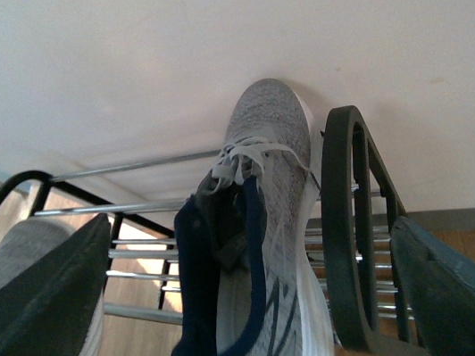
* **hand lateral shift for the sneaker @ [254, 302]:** right: 0.9cm
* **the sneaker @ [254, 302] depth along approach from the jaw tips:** 4.8cm
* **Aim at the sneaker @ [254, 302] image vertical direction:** down
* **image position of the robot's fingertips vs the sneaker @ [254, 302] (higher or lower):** higher
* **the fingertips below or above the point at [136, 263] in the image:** above
